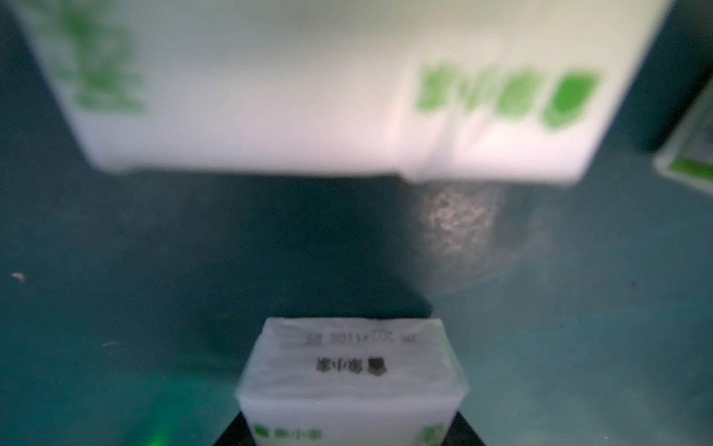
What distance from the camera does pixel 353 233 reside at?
0.06 m

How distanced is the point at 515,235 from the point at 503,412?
10.3 centimetres

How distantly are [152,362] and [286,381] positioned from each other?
0.06 metres

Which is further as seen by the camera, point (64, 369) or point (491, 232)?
point (64, 369)

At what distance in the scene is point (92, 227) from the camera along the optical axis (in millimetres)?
58

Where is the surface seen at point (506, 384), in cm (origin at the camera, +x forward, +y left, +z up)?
(10.6, -6.6, -5.9)

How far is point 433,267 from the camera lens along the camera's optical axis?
6.9cm

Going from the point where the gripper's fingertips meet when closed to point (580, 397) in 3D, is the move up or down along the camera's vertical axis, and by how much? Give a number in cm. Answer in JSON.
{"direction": "down", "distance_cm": 1.9}

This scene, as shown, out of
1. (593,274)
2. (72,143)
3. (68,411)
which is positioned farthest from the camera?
(68,411)

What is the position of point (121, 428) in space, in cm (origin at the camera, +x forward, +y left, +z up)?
(11.8, 11.0, -8.5)

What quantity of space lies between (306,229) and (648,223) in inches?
3.38

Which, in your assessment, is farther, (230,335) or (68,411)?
(68,411)

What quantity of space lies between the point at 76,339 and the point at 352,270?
9.2 cm

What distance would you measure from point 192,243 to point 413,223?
5.4 cm

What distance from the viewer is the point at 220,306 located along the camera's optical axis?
2.94 inches

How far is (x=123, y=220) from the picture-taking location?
0.06 m

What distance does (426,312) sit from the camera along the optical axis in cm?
7.9

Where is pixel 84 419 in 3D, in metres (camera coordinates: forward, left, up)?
(0.112, 0.121, -0.077)

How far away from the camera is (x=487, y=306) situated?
0.257 ft

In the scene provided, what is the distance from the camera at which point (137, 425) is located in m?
0.12

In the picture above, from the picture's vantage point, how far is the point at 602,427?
0.440 feet

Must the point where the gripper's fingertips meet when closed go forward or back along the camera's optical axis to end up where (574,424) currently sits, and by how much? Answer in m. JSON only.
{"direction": "forward", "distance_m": 0.035}

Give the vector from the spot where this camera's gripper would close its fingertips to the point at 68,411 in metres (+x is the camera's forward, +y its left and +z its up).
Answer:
(0.012, 0.124, -0.020)

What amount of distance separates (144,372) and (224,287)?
5.8 cm

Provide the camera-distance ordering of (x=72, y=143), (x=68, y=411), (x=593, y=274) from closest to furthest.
(x=72, y=143)
(x=593, y=274)
(x=68, y=411)

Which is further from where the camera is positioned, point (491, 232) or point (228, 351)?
point (228, 351)

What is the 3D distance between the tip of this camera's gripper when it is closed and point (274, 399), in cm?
4.4
